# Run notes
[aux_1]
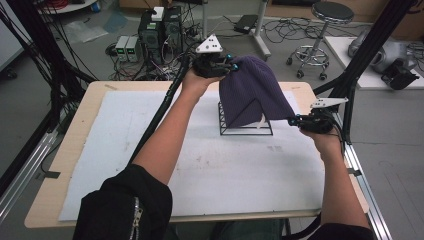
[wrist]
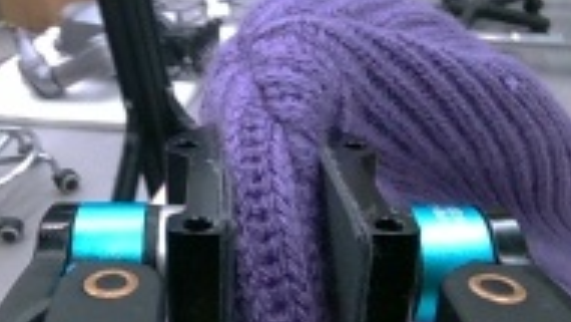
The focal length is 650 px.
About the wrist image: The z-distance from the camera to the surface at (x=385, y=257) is 0.08 metres.
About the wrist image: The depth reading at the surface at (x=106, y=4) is 1.22 metres.
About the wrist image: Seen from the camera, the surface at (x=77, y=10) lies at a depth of 2.08 metres.
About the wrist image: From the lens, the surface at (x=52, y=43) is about 2.28 metres away.
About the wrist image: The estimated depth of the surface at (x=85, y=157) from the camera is 1.78 metres.
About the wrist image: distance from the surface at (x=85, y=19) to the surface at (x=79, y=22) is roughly 0.02 metres
